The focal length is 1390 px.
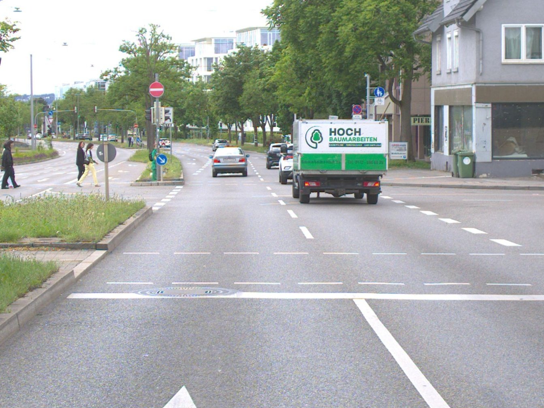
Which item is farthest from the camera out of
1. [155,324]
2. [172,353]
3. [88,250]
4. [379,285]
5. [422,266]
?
[88,250]

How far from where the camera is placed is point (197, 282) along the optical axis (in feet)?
51.5

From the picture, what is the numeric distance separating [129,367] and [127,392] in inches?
44.5

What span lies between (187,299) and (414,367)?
438 cm

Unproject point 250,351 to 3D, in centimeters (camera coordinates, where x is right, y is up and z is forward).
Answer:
(-16, -112, 1065)

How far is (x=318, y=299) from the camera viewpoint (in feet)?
46.2

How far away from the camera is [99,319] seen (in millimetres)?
12473

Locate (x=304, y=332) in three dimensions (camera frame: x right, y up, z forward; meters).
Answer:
(0.28, -1.09, 11.90)

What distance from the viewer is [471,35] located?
5652 cm

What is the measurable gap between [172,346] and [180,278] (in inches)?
213

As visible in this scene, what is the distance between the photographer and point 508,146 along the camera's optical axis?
53.5m

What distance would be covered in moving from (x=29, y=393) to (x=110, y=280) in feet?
22.9

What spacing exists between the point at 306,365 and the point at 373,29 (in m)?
58.8

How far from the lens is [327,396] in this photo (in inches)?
349

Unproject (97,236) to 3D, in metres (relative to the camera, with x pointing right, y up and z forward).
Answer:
(-2.47, -0.46, 19.61)

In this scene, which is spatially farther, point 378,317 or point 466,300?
point 466,300

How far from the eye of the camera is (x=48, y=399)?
8582 mm

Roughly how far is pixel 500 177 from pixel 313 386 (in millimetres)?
43135

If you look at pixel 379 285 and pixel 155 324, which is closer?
pixel 155 324

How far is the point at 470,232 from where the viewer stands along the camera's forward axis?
24.6m

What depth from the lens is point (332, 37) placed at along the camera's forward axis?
69.8 m

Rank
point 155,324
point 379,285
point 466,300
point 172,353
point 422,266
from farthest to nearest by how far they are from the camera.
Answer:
point 422,266, point 379,285, point 466,300, point 155,324, point 172,353

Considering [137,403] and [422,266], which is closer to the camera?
[137,403]
